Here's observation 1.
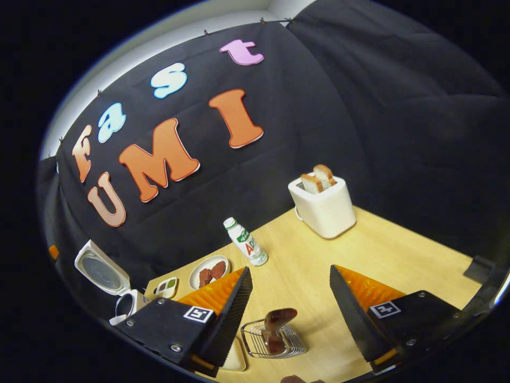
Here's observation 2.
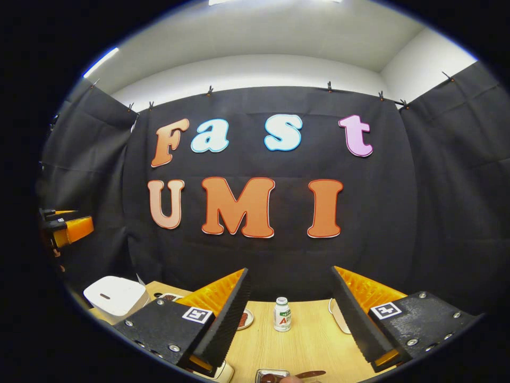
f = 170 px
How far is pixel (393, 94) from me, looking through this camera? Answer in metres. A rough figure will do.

I'd say 1.10 m.

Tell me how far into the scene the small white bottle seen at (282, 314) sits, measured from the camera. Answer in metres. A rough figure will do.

The depth is 0.41 m.

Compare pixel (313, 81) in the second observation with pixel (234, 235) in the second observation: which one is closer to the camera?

Pixel (234, 235) in the second observation is nearer.

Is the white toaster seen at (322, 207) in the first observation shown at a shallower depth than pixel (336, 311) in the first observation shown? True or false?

false

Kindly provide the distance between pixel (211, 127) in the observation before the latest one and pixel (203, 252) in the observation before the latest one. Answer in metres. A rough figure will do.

About 0.71 m, straight-line.

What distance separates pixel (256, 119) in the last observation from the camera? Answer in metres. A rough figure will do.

Pixel (256, 119) in the last observation sits about 0.86 m away.

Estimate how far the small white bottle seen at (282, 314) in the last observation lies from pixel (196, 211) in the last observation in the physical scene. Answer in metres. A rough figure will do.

Best guess: 0.67 m.

